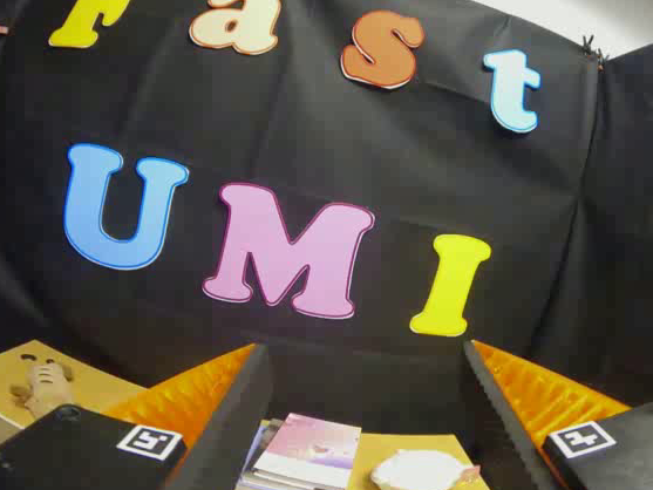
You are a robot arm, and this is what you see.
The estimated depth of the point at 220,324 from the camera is 91 cm.
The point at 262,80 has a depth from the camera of 85 cm.
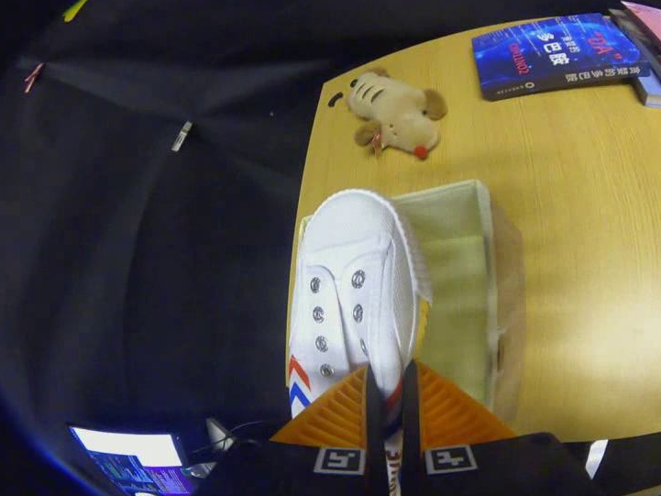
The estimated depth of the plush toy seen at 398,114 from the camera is 42 cm.
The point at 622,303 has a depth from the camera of 20 cm.
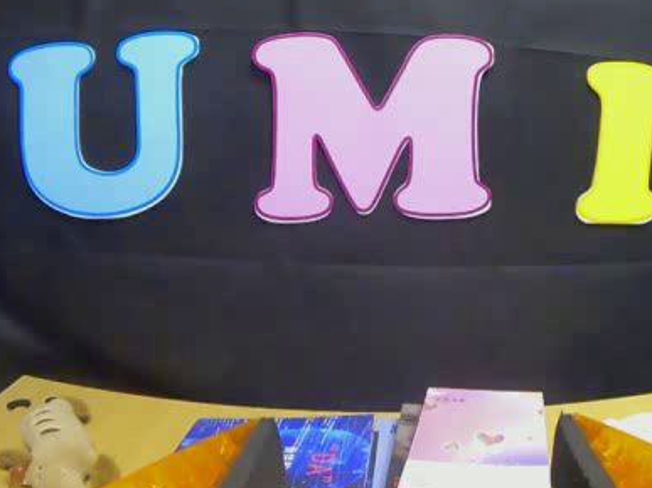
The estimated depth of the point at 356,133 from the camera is 82 cm.
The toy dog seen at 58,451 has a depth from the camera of 63 cm.
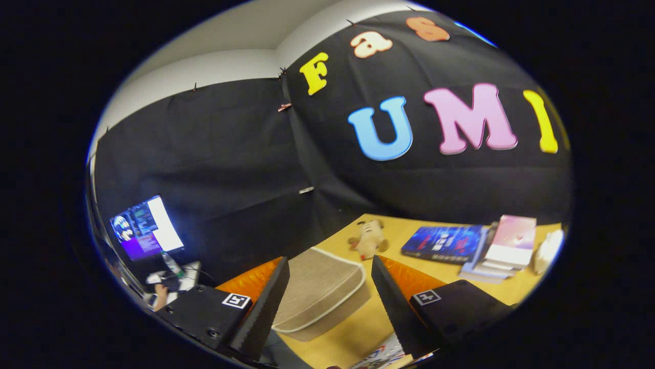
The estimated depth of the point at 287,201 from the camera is 115 cm.
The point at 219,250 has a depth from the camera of 83 cm.
